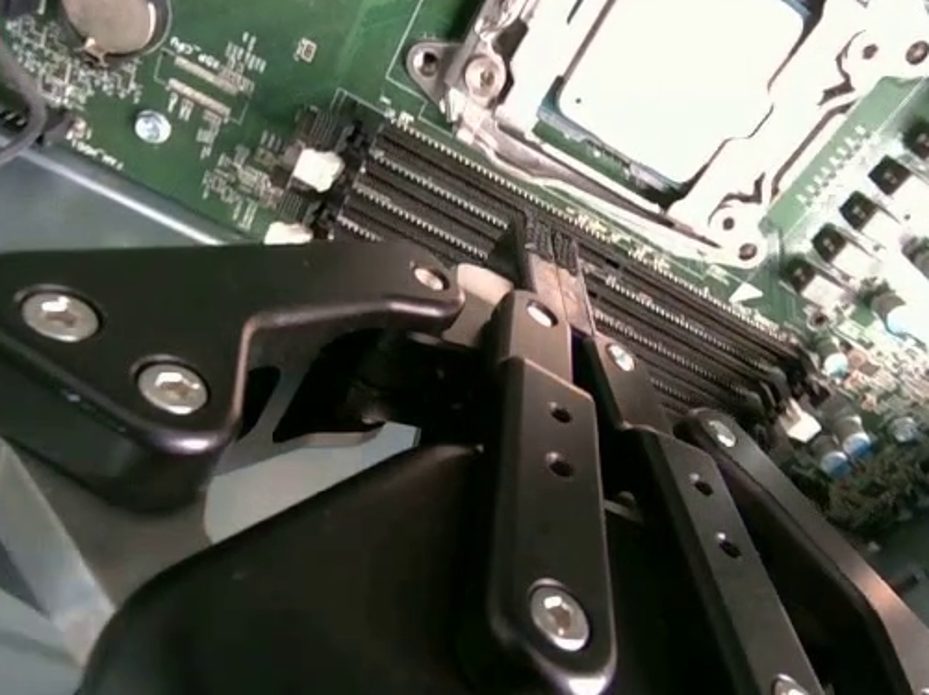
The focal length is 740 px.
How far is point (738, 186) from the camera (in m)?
0.180
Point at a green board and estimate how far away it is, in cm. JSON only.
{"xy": [258, 49], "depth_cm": 17.0}
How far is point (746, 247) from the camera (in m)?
0.197
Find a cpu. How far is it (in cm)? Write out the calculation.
Pixel: (679, 63)
Edges: (607, 14), (764, 112)
Size in the image = sqrt((764 - 607)^2 + (112 - 14)^2) = 185 px
Actual size ≈ 4.3 cm
Depth = focal length * actual size / size in the image = 740 * 4.3 / 185 = 17.2 cm
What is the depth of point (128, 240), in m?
0.180
